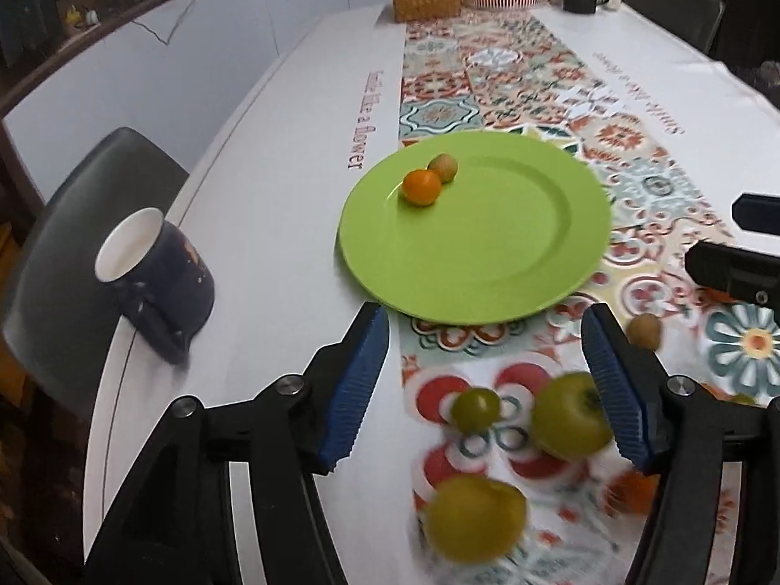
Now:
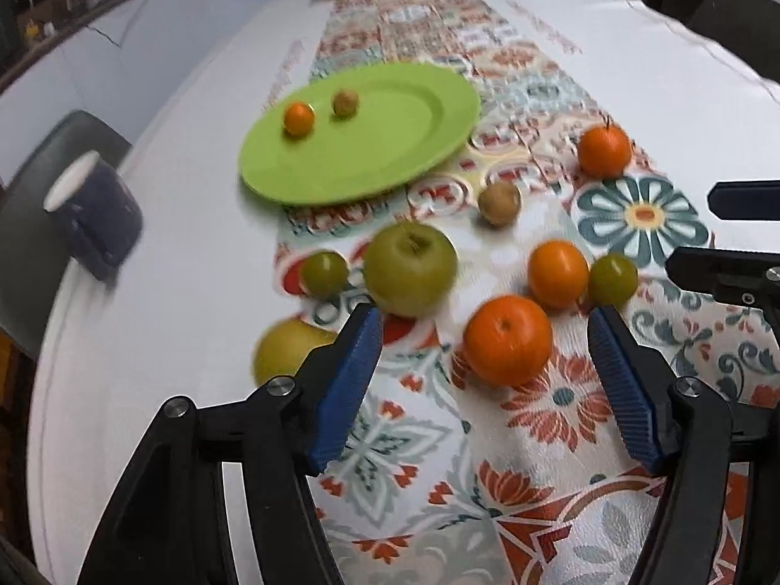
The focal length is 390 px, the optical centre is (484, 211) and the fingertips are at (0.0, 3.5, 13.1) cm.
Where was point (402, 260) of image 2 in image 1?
[580, 418]
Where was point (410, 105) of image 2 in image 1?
[530, 193]
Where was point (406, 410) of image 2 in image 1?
[563, 538]
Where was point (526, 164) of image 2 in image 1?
[655, 281]
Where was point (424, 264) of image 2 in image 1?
[602, 421]
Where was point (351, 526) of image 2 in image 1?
out of view
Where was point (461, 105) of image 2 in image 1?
[591, 207]
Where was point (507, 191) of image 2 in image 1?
[655, 326]
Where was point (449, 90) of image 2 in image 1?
[572, 182]
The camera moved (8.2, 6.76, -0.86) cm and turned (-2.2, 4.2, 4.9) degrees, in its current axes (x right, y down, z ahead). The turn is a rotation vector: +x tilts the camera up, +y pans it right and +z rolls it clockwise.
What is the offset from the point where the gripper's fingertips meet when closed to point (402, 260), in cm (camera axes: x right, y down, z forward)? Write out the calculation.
Same point in image 1: (580, 418)
Lens distortion: too large to triangulate
Depth ≈ 17.8 cm
Right of the camera = (x - centre x) · depth / focal length = (402 - 484) · 17.8 / 390 = -3.7 cm
Down from the camera = (y - centre y) · depth / focal length = (260 - 211) · 17.8 / 390 = 2.2 cm
From the fingertips = (right, down, depth) - fingertips = (-3.7, 2.2, 17.8) - (0.0, 3.5, 13.1) = (-3.7, -1.3, 4.7) cm
Is that point where the fingertips would close? no
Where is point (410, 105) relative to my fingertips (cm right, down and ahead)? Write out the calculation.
Same point in image 1: (530, 193)
Lens distortion: small
With the camera's turn undone = (530, 193) rotated by (2.2, -4.2, -4.9) degrees = (499, 175)
Disparity in x = 499 - 410 = 89 px
Pixels from centre = 499 - 484 = 15 px
Depth = (focal length · move right - pixels from centre · move ahead) / disparity = (390 · 8.2 - 15 · (-0.86)) / 89 = (3198 - (-12.9)) / 89 = 3210.9 / 89 = 36.1 cm
Right of the camera ≈ -7.2 cm
Down from the camera ≈ -10.1 cm
From the fingertips = (right, down, depth) - fingertips = (-7.2, -10.1, 36.1) - (0.0, 3.5, 13.1) = (-7.2, -13.6, 23.0) cm
Is that point where the fingertips would close? no
